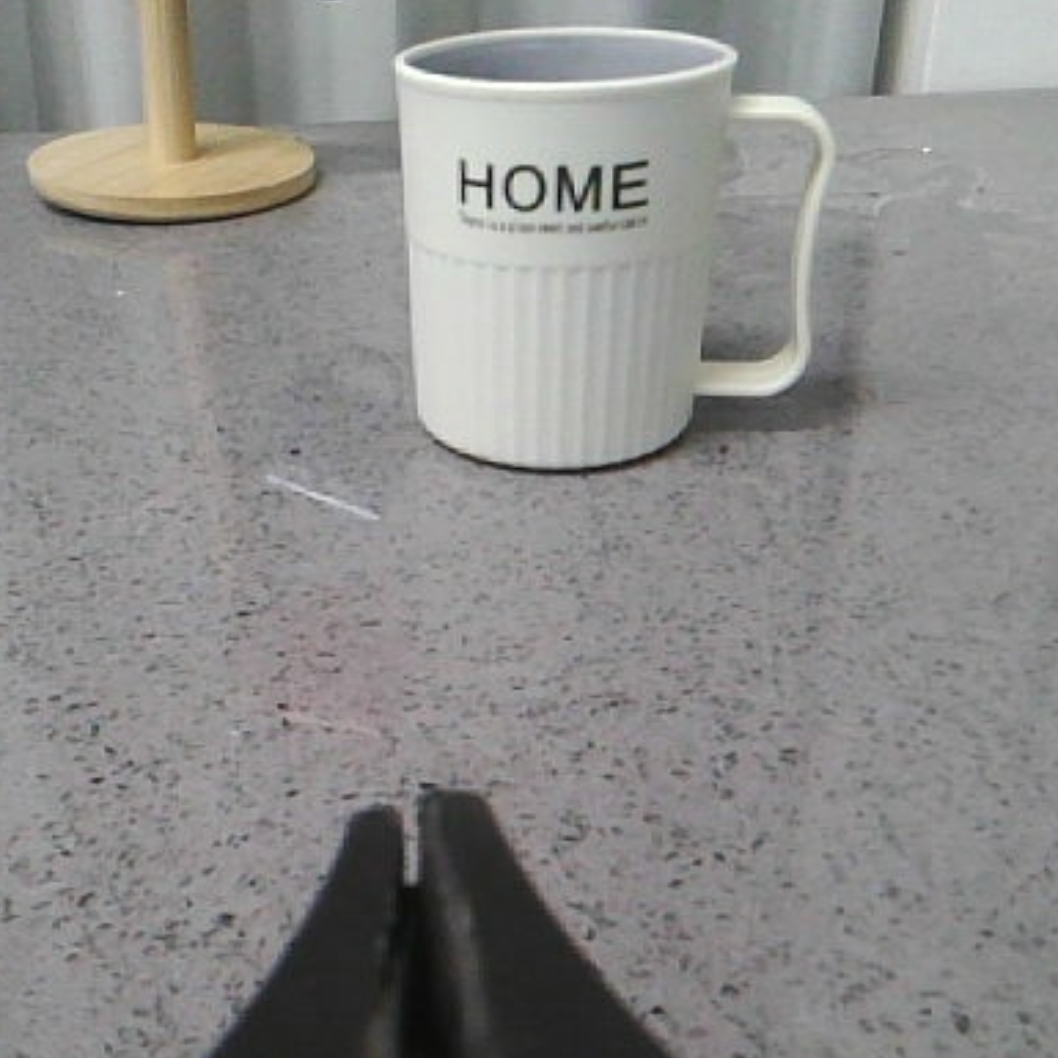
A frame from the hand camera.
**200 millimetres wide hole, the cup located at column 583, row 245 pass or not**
Yes

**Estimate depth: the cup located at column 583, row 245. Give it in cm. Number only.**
31.8

